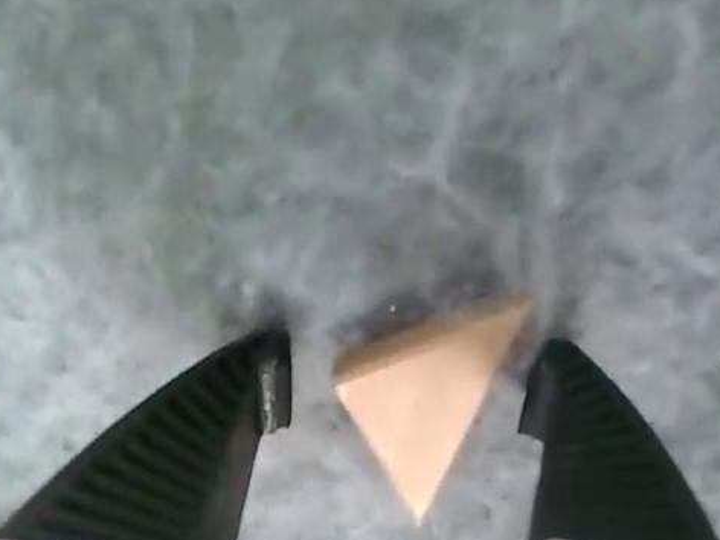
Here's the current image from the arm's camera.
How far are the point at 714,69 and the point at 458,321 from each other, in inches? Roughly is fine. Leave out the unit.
2

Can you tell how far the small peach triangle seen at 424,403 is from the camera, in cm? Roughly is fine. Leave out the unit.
12

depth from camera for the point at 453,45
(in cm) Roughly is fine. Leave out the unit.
10

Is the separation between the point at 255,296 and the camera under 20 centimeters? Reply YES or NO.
YES

